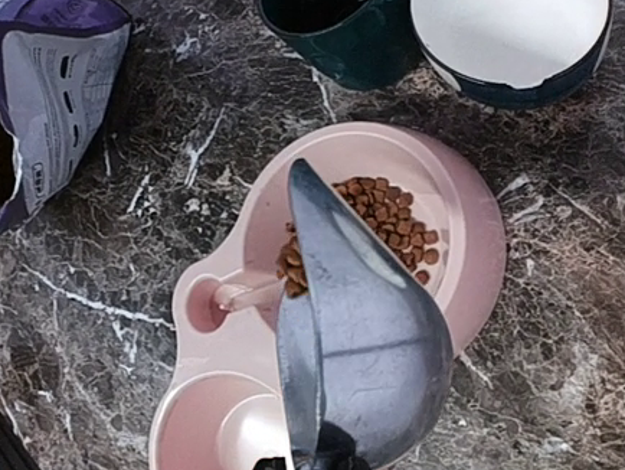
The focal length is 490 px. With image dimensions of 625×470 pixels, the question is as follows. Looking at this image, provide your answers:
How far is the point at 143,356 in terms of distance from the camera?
0.384 m

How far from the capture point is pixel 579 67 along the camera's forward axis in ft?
0.671

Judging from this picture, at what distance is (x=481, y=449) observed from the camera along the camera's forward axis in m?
0.250

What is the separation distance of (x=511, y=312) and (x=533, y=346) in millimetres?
23

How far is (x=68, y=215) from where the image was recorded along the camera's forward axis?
1.545 feet

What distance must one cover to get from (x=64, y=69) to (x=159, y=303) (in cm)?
19.9

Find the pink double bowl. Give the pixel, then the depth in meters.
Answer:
[186, 443], 0.309 meters

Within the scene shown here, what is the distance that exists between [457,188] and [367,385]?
16.8 cm

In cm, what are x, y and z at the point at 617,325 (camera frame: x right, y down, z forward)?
(16.4, 4.9, 22.8)

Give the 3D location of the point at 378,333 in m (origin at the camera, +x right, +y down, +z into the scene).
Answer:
(0.012, 0.019, 0.092)

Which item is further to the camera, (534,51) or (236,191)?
(236,191)

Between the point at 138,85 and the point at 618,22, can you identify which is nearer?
the point at 618,22

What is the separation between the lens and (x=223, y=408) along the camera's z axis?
0.320 m

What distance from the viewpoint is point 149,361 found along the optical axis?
380 mm

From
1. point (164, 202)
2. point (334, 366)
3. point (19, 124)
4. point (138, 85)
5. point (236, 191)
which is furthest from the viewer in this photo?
point (138, 85)

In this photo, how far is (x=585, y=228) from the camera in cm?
24.6

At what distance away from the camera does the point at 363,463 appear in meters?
0.084

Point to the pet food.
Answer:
(388, 227)

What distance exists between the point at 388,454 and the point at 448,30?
0.233 metres
